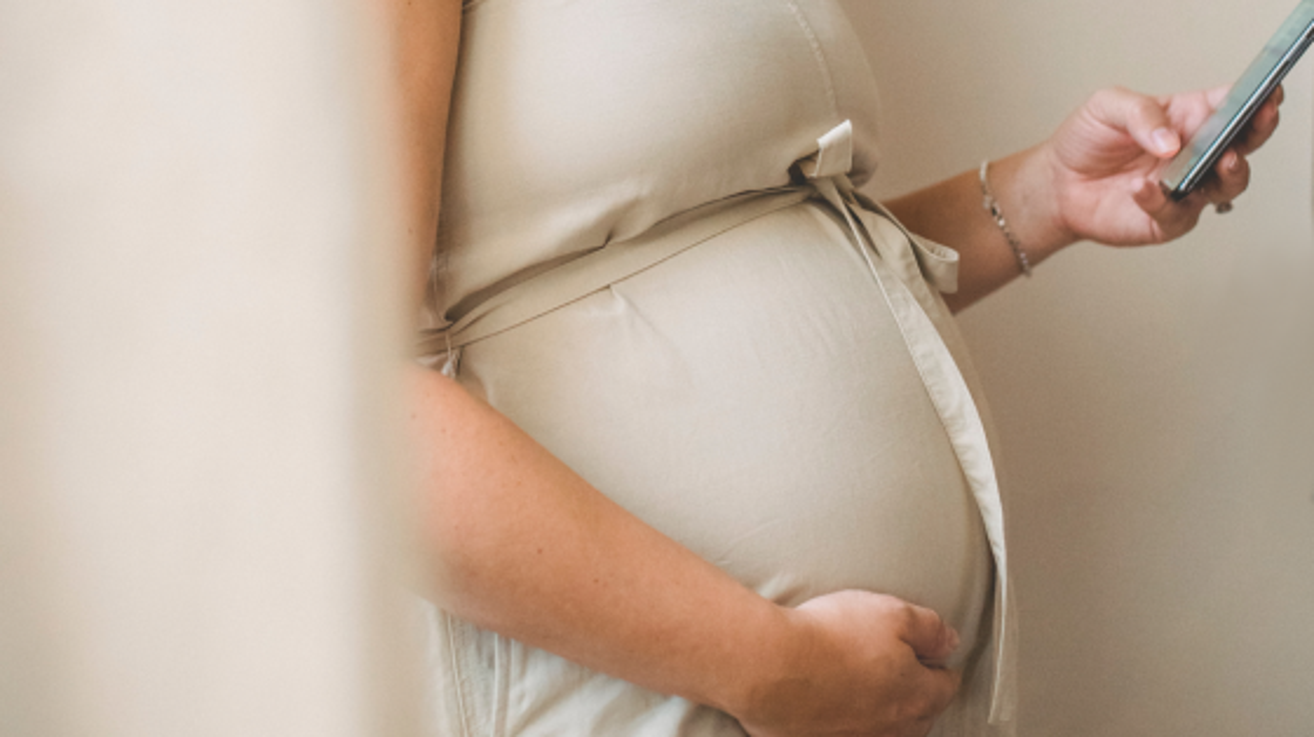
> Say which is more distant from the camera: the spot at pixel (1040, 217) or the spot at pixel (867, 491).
the spot at pixel (1040, 217)
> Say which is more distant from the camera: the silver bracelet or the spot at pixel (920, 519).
the silver bracelet
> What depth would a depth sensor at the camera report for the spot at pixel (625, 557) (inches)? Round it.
18 in
